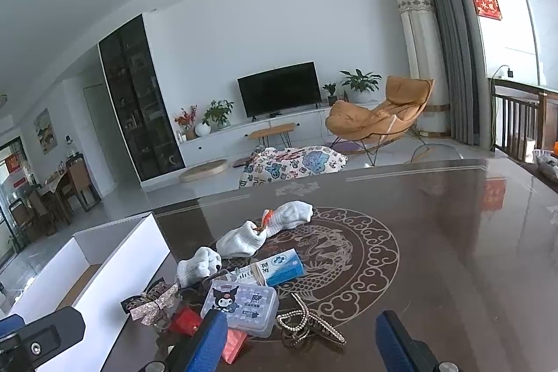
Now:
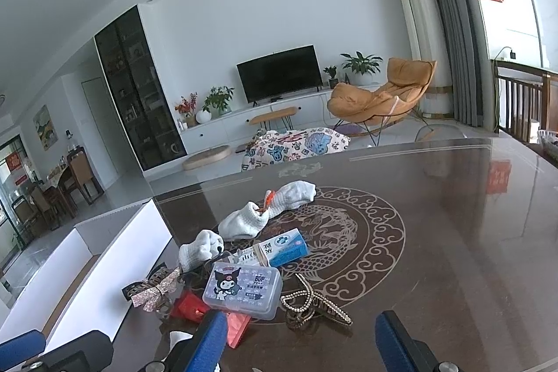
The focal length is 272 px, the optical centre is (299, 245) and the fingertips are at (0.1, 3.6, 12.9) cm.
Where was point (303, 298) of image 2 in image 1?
[299, 318]
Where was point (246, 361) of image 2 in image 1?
out of view
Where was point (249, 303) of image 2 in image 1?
[246, 320]
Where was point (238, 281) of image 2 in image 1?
[236, 299]
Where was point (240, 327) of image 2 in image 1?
[237, 343]
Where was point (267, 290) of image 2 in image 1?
[263, 308]
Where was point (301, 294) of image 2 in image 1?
[297, 313]
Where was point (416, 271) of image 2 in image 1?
[410, 292]
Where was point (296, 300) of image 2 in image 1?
[292, 319]
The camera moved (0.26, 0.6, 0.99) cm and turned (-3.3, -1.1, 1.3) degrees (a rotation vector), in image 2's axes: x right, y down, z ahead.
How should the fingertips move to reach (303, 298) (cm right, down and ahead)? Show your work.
Match in image 1: (299, 318)
Lens distortion: small
Without the rotation = (299, 318) rotated by (3.3, 1.1, -1.3) degrees = (306, 301)
Disparity in x = 306 - 303 = 3 px, too small to triangulate
Depth by eye: about 33.9 cm
Right of the camera: about 0.5 cm
Down from the camera: about 6.8 cm
Offset = (right, down, depth) - fingertips = (0.5, 6.8, 33.9) - (0.1, 3.6, 12.9) = (0.4, 3.2, 21.0) cm
Is that point where the fingertips would close? no
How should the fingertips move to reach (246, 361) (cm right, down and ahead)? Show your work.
Match in image 1: out of view, so can't triangulate
Depth by eye: about 28.5 cm
Right of the camera: about -6.1 cm
Down from the camera: about 13.3 cm
Offset = (right, down, depth) - fingertips = (-6.1, 13.3, 28.5) - (0.1, 3.6, 12.9) = (-6.2, 9.7, 15.6) cm
Is that point where the fingertips would close? no
